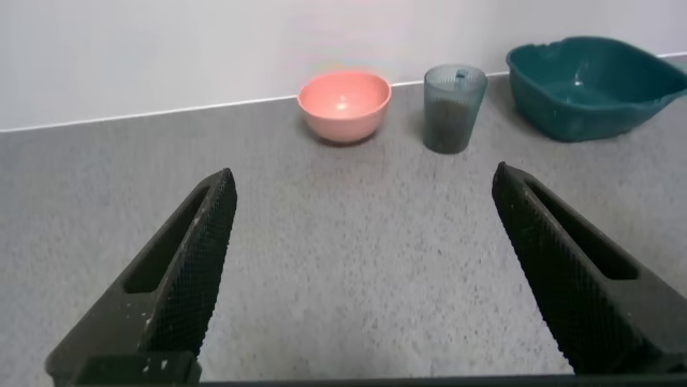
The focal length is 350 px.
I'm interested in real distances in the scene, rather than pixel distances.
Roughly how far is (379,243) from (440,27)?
439mm

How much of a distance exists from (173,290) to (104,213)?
1.731ft

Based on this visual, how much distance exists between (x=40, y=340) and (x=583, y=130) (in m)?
0.73

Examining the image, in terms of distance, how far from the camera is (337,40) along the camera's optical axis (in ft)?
2.08

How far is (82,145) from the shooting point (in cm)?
63.8

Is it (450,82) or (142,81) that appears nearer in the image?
(450,82)

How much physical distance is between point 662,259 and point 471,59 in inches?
17.94

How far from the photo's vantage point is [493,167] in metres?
0.50

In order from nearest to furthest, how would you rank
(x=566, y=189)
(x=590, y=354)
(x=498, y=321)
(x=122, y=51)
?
1. (x=590, y=354)
2. (x=498, y=321)
3. (x=566, y=189)
4. (x=122, y=51)

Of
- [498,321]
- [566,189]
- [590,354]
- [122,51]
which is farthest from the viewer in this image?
[122,51]

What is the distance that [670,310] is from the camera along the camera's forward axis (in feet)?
0.22

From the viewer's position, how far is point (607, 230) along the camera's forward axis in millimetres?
410

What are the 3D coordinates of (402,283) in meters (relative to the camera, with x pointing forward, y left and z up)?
(0.384, -0.072, -0.101)

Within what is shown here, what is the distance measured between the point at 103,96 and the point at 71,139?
0.10 meters

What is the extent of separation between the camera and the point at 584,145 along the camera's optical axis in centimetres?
51.6

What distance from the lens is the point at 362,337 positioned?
346 millimetres

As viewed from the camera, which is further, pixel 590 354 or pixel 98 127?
pixel 98 127

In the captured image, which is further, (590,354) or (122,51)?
(122,51)

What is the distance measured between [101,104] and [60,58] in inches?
3.85

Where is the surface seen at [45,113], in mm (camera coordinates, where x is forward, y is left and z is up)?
(684, 580, 157)

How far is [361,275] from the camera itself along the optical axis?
0.40m

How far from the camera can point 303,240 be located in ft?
1.44

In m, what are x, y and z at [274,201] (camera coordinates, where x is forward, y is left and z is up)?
(0.491, 0.088, -0.013)
